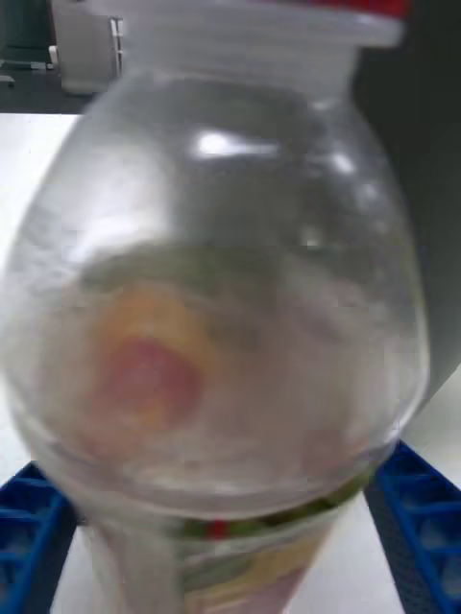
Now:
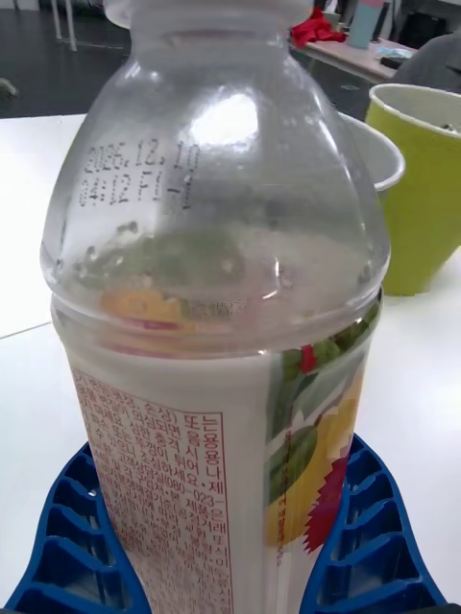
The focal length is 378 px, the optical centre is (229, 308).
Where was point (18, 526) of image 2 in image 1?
out of view
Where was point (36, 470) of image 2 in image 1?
out of view
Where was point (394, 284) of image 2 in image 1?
out of view
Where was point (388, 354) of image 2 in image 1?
out of view
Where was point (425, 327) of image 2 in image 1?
out of view
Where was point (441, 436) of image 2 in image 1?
out of view
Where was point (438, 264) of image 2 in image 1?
out of view
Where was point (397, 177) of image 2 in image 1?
out of view
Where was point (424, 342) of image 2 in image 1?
out of view
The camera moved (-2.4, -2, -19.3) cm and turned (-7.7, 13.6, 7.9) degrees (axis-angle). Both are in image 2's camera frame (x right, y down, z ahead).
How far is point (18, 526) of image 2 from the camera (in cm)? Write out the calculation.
Match in image 1: out of view, so can't triangulate
Depth by eye ≈ 28.2 cm
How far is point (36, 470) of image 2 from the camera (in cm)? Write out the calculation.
Match in image 1: out of view, so can't triangulate
Depth by eye ≈ 31.1 cm
